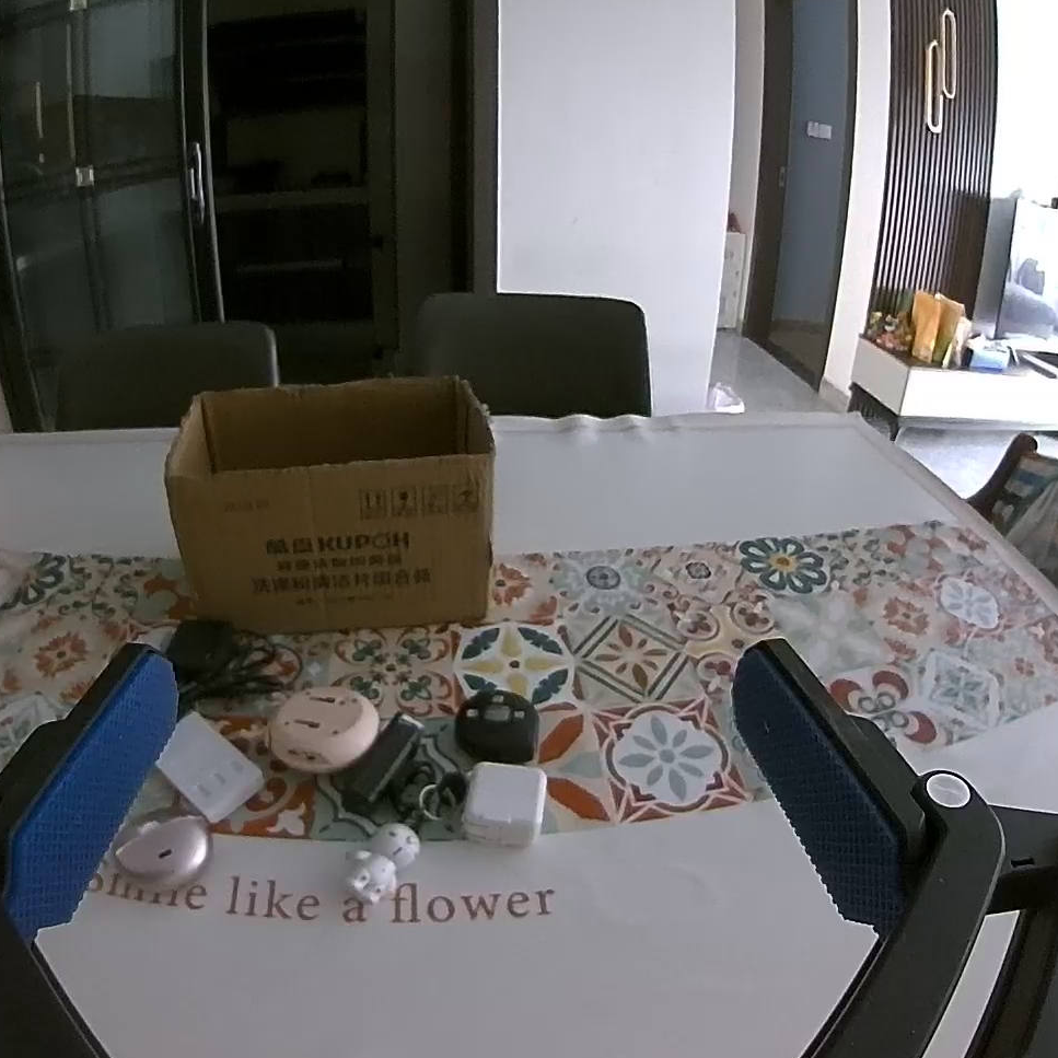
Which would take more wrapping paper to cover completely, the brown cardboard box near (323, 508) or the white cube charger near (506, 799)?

The brown cardboard box.

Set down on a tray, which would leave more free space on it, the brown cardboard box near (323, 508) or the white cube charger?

The white cube charger.

